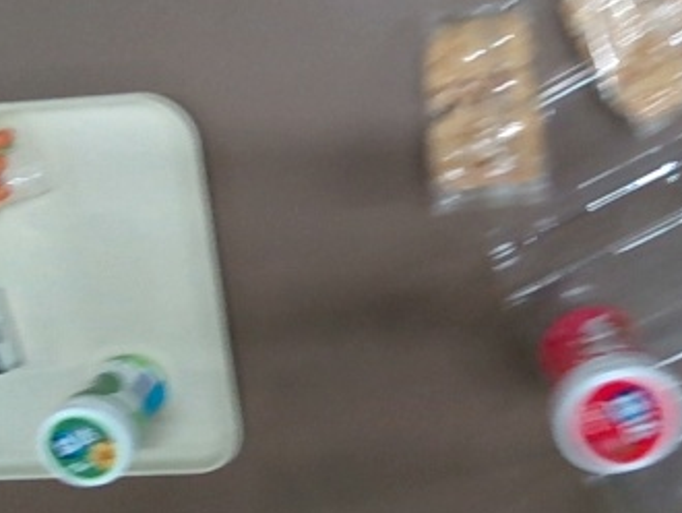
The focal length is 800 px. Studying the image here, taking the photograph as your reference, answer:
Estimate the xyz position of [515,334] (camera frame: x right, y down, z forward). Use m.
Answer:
(0.117, 0.052, 0.524)

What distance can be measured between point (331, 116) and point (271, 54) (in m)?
0.052

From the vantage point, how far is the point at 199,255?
1.747 ft

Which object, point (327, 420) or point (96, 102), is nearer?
point (96, 102)

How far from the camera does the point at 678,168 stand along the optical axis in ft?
1.570

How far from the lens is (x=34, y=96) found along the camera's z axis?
0.516m

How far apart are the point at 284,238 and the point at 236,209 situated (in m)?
0.036

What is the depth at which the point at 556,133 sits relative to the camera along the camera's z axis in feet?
1.581

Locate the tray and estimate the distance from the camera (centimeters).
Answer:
(131, 176), 52.1 centimeters

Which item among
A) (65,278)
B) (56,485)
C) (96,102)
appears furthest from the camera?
(56,485)

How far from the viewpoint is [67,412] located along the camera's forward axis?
48.5 centimetres

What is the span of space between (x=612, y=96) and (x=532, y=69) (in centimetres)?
5.6

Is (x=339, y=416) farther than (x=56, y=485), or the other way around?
(x=56, y=485)

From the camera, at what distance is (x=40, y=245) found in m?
0.544

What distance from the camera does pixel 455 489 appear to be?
0.565 m

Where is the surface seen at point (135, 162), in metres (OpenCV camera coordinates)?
(-0.130, -0.060, 0.518)

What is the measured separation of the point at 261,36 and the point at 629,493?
398mm

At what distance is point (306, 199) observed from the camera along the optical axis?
51.5 centimetres
